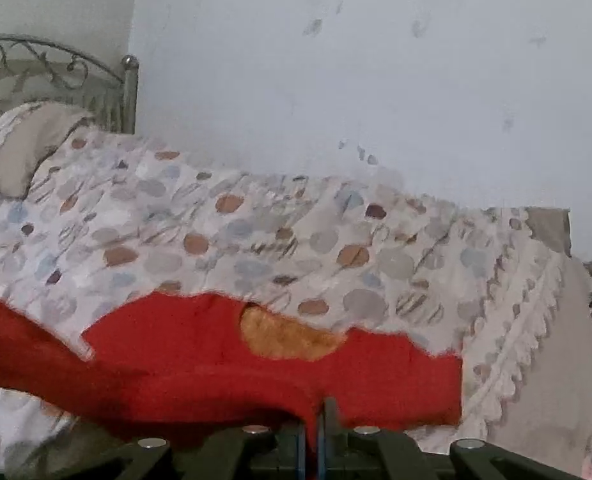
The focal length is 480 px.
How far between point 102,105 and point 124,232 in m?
1.426

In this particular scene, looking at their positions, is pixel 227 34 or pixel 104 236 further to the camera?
pixel 227 34

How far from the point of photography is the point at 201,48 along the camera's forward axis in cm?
197.4

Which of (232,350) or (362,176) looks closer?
(232,350)

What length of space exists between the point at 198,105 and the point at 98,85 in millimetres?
488

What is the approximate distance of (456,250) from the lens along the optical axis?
2.907 ft

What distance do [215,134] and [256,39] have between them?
44.9 centimetres

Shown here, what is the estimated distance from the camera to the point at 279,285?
0.776m

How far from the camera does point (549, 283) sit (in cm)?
79.9

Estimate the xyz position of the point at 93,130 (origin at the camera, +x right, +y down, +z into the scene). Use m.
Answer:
(-0.586, -0.330, 1.286)

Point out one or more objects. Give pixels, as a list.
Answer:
- red garment (202, 358)

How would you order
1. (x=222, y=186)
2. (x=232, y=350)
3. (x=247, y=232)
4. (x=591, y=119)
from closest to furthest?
(x=232, y=350)
(x=247, y=232)
(x=222, y=186)
(x=591, y=119)

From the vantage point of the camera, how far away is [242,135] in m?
1.986

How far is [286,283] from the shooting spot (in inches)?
30.87

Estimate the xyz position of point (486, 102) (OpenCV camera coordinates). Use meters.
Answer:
(0.652, -0.494, 1.531)

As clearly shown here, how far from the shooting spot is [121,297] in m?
0.707

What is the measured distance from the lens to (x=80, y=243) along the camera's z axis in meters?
0.855

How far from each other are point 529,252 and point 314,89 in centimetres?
116.1
